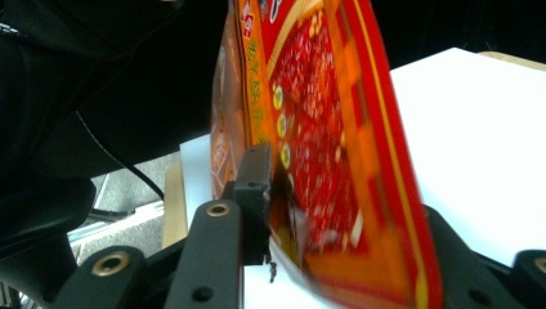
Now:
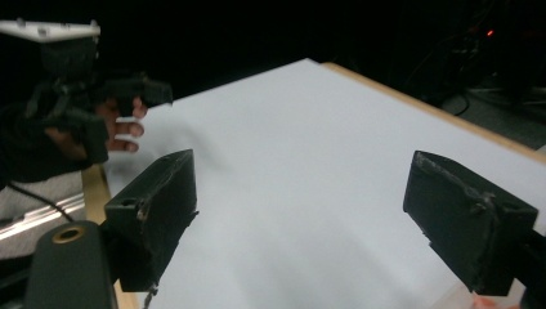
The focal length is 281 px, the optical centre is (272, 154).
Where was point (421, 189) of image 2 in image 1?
on the gripper
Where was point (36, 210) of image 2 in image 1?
[145, 206]
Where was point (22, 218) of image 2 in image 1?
[134, 212]
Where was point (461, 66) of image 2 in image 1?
out of view
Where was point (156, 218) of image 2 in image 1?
on the gripper
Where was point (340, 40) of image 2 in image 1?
[474, 22]
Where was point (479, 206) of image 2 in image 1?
on the gripper
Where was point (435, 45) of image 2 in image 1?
out of view
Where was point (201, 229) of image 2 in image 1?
out of view
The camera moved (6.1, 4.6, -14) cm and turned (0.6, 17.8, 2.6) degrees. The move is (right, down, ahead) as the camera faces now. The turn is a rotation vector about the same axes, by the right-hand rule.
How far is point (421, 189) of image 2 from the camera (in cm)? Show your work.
Same point in image 1: it moves with the camera, so can't triangulate
Estimated depth ≈ 8.9 cm
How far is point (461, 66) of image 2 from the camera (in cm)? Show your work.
Same point in image 1: out of view, so can't triangulate
Estimated depth ≈ 165.5 cm
